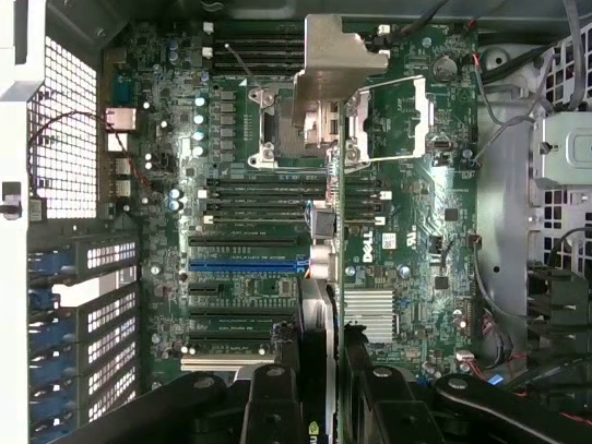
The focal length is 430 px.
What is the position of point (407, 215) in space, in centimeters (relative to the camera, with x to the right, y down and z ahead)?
(9.5, -0.6, 36.6)

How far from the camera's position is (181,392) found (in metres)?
0.10

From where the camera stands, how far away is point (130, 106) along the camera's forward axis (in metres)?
0.36

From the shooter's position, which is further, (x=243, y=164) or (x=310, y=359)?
(x=243, y=164)

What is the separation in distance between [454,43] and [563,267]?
0.21 meters

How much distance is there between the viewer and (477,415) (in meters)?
0.09

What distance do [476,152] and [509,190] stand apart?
0.05m

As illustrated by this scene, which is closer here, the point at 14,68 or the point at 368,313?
the point at 14,68

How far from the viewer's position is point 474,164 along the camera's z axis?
1.150ft

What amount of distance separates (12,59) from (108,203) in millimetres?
131

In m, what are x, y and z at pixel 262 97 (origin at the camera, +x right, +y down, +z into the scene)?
(-0.028, -0.104, 0.358)

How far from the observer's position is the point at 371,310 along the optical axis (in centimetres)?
36.3

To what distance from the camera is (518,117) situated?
0.37m

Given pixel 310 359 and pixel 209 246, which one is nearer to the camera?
pixel 310 359

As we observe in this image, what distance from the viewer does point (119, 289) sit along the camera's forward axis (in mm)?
323

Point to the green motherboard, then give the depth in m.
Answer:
(416, 223), 0.366 m

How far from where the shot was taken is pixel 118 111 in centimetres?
33.4

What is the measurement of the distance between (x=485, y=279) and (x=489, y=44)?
210mm
